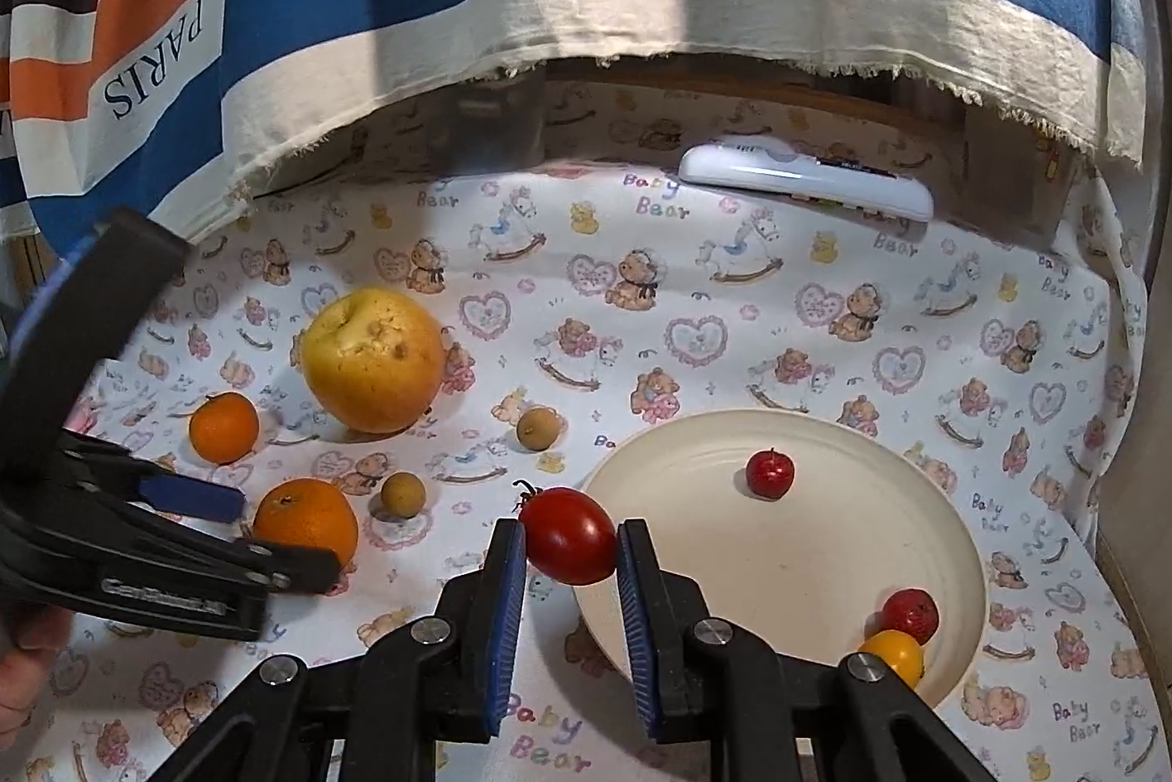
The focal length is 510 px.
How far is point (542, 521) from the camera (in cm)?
11.9
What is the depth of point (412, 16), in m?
0.195
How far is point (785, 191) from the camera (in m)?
0.227
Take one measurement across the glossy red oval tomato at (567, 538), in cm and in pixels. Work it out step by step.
True size ≈ 2.5 cm
Opposite edges: (564, 487), (570, 586)
Size in pixels = √((570 - 564)² + (586 - 487)²) = 99 px
